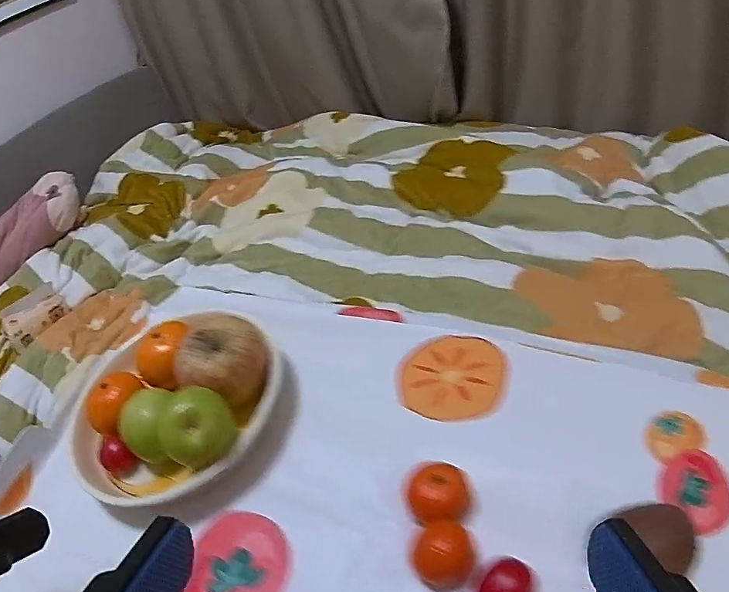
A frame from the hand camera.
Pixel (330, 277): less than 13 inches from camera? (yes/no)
No.
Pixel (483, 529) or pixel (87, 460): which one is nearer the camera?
Pixel (483, 529) is the nearer one.
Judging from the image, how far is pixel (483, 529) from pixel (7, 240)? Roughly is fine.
Looks like 49 inches.
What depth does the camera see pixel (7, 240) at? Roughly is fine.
Roughly 38 inches.
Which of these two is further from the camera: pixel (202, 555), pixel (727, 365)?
Pixel (727, 365) is further away.
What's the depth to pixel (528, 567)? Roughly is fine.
Close to 9 inches.
